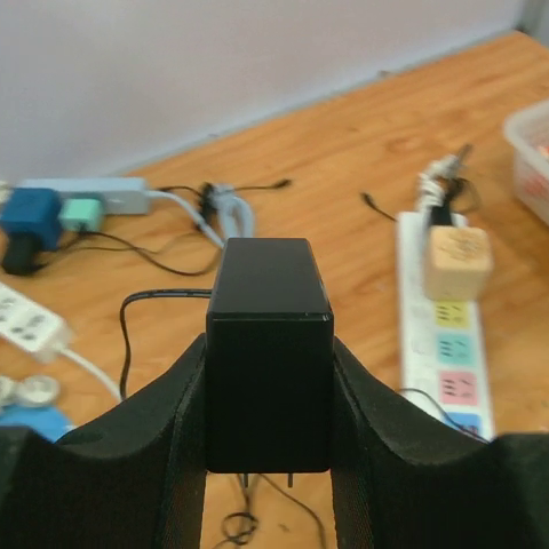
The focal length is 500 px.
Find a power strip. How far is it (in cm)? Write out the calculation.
Pixel: (443, 349)
Endpoints: (401, 332), (479, 322)
Size in the image = sqrt((479 - 401)**2 + (332 - 322)**2) = 79 px
Real size ~ 8.1 cm
Distance = focal length * real size / size in the image = 500 * 8.1 / 79 = 51.3 cm
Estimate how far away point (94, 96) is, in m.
0.66
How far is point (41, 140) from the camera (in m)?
0.67
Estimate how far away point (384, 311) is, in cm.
55.8
